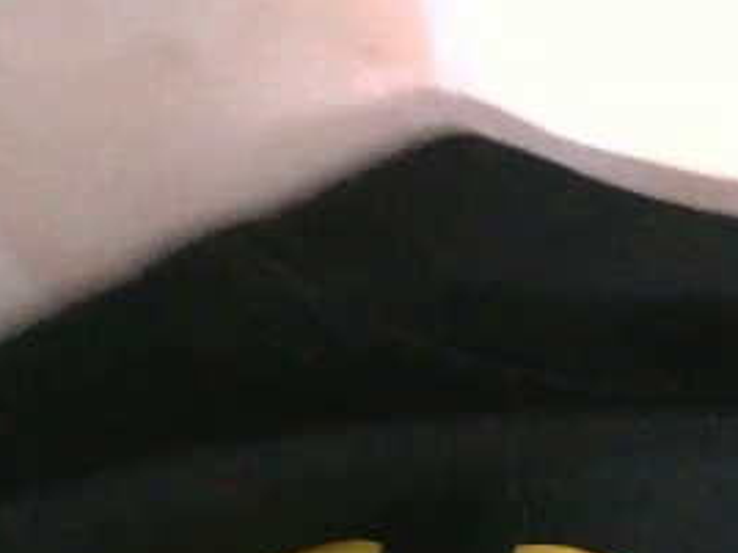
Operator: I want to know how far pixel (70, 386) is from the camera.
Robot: 0.092 metres from the camera.
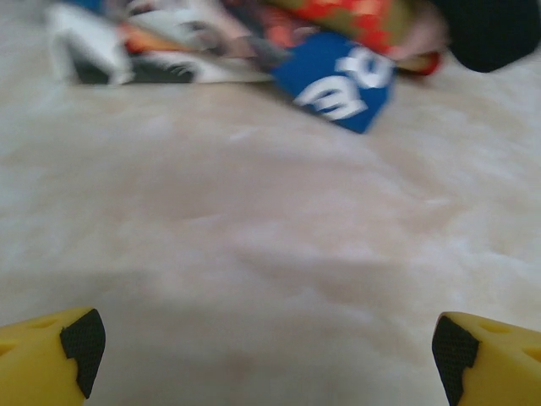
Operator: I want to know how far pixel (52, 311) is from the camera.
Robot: 0.129 metres from the camera.
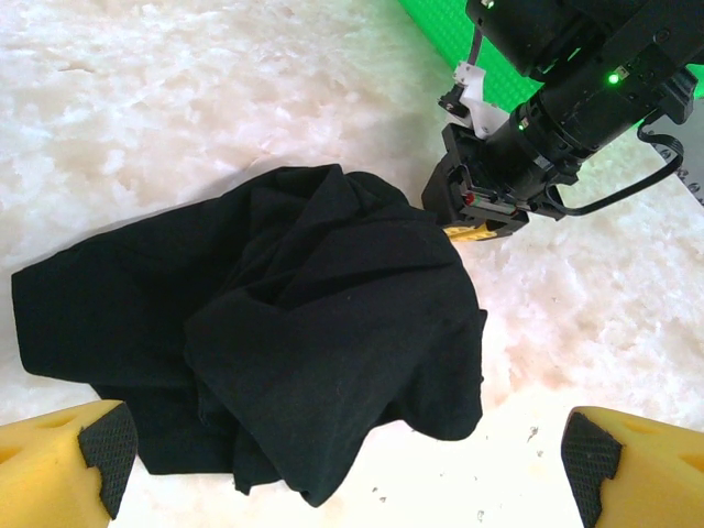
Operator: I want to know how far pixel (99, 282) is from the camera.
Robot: 0.303 metres from the camera.
